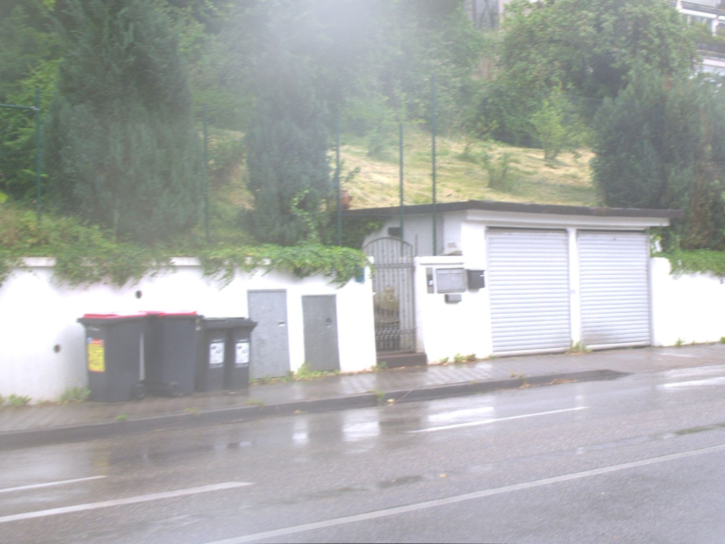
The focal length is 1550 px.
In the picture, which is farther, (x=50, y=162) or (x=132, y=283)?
(x=50, y=162)

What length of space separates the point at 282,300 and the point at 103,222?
2979mm

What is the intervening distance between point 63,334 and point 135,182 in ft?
7.74

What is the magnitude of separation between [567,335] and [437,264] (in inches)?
147

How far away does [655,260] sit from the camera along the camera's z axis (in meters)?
28.9

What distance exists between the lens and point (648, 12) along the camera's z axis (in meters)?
35.6

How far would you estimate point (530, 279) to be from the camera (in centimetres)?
2591

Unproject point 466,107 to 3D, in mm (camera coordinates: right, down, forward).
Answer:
(3367, -5274, 50005)

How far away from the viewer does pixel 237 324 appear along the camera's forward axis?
65.1 feet

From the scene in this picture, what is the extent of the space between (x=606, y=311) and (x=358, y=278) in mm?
6874

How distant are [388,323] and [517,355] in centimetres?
351

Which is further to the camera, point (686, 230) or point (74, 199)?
point (686, 230)

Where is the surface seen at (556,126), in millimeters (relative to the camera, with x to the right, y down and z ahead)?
(5697, -4251, 45510)

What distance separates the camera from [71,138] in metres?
19.3

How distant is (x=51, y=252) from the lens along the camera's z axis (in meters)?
18.3

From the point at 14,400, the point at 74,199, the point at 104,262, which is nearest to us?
the point at 14,400

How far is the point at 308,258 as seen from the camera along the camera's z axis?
2142cm

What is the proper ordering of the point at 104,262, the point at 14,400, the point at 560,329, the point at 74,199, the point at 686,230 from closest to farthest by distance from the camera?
1. the point at 14,400
2. the point at 104,262
3. the point at 74,199
4. the point at 560,329
5. the point at 686,230

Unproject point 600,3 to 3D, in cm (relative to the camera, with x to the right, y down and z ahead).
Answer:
(583, -653, 3802)

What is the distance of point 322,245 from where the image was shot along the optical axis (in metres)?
21.9

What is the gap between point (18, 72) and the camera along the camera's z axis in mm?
26928

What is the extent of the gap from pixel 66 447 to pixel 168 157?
13.4 feet

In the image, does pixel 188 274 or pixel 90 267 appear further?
pixel 188 274
